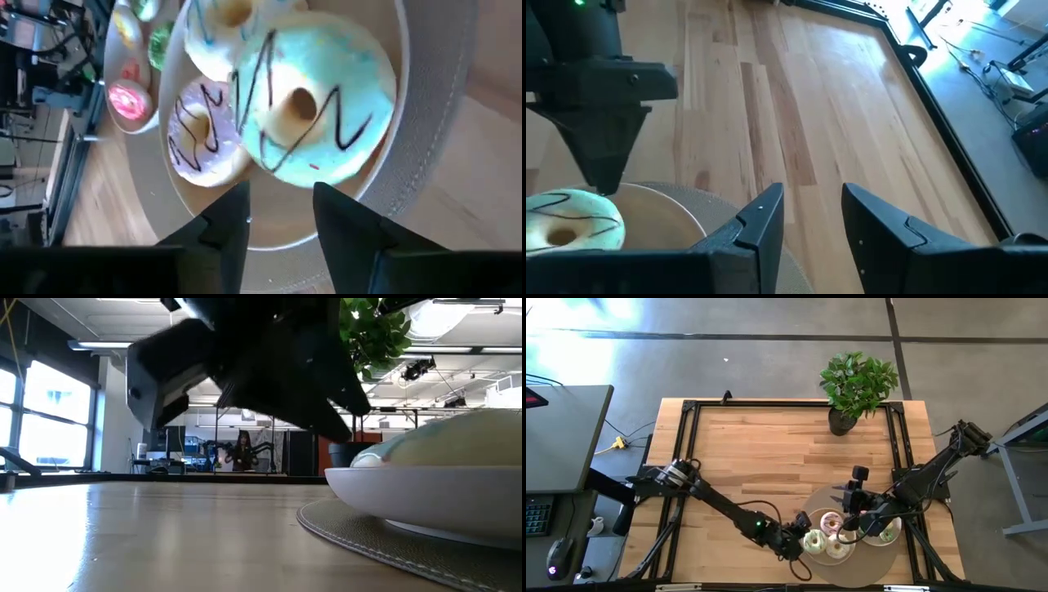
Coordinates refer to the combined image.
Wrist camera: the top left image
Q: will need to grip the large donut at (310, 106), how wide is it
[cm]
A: 8.2 centimetres
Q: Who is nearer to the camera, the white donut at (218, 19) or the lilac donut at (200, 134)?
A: the white donut
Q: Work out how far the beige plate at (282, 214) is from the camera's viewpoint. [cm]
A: 18.5 centimetres
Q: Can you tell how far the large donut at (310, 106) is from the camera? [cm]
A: 12.8 centimetres
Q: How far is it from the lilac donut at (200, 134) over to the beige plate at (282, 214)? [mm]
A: 83 millimetres
